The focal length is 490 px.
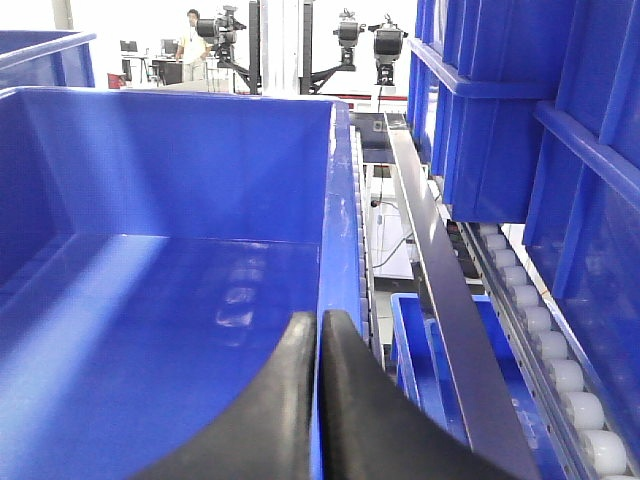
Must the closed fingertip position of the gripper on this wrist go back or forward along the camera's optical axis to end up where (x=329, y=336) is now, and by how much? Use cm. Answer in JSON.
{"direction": "back", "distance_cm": 1.8}

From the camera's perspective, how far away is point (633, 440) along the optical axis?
0.354 metres

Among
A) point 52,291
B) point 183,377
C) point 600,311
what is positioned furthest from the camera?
point 52,291

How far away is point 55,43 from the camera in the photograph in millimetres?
790

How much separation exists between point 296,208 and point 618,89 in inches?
12.67

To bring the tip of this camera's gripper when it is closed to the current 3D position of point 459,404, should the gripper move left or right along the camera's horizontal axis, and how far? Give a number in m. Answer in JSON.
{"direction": "right", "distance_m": 0.095}

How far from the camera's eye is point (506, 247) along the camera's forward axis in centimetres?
61.3

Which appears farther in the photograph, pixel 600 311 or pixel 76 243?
pixel 76 243

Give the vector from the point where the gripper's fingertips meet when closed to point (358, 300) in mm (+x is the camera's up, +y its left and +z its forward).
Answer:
(-3, -17, 92)

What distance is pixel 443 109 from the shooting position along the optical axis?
0.678 meters

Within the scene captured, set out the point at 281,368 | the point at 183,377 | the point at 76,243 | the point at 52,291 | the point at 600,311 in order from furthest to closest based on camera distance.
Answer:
1. the point at 76,243
2. the point at 52,291
3. the point at 600,311
4. the point at 183,377
5. the point at 281,368

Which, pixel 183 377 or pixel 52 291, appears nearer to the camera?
pixel 183 377

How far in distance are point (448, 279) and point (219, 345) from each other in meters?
0.221

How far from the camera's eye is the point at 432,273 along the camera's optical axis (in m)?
0.486

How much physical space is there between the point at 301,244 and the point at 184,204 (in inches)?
5.54

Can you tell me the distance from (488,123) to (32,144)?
0.499 meters

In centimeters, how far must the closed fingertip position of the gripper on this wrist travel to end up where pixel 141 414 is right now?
28.9

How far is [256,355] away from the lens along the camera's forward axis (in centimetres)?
41.4

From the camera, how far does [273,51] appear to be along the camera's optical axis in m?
2.372

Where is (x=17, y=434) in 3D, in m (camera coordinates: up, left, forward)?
(-0.144, 0.205, 0.340)

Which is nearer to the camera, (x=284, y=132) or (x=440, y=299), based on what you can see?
(x=440, y=299)

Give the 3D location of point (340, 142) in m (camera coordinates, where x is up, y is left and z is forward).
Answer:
(0.064, -0.017, 0.388)

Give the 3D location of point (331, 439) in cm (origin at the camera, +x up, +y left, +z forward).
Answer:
(-3.6, -0.2, 8.4)

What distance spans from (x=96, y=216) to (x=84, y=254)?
0.051m

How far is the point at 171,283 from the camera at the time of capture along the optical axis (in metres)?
0.502

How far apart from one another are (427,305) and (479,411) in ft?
0.471

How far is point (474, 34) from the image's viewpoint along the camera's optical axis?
0.562 metres
